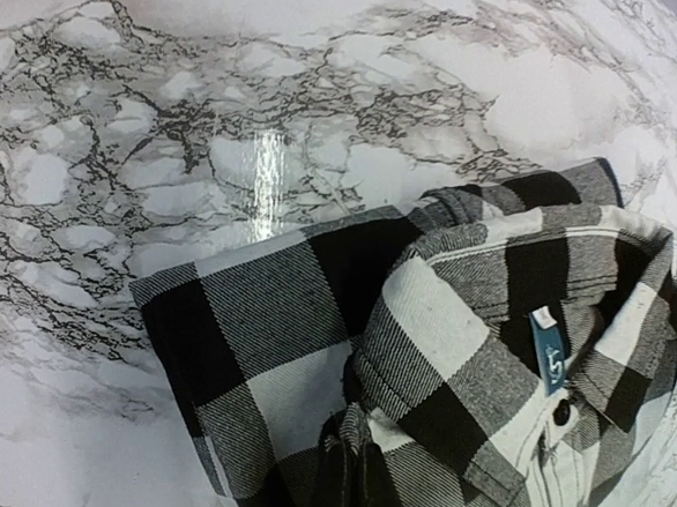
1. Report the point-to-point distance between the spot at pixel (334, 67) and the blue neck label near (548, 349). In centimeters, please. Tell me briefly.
Roughly 15.2cm in a straight line.
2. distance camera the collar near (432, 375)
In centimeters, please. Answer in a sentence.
The depth is 11.2cm.
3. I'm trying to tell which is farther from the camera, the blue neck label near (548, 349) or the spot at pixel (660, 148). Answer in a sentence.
I think the spot at pixel (660, 148).
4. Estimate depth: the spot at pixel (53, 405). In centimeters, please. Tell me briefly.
About 12.1cm.
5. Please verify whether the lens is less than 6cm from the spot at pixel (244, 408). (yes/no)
No.
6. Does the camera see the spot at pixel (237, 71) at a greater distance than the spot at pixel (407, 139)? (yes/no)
No.
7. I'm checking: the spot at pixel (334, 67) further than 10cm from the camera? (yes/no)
Yes.
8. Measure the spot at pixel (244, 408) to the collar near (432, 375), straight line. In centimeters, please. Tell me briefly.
Roughly 6.1cm.
